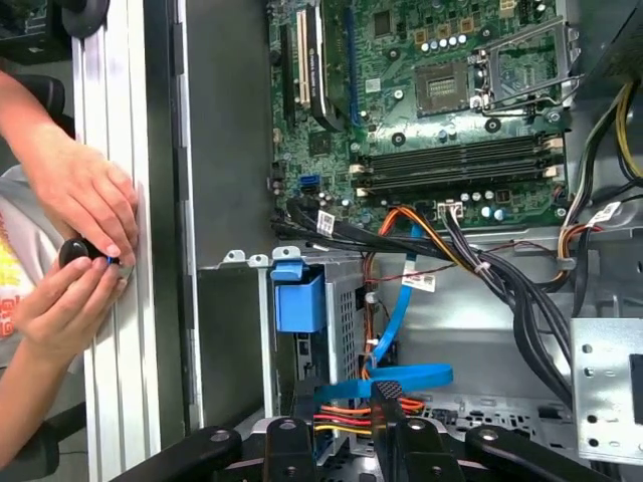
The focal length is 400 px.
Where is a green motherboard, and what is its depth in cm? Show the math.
Location: (452, 111)
Edge pixels: (273, 114), (566, 114)
Apparent span = 566 − 273 = 293 px
True span ≈ 24.7 cm
Distance = focal length × true span ÷ apparent span = 400 × 24.7 ÷ 293 = 33.7 cm
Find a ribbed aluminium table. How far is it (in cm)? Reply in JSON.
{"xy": [112, 382], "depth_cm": 48.4}
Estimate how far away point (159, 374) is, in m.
0.235
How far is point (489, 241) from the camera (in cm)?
31.9
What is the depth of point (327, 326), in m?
0.230
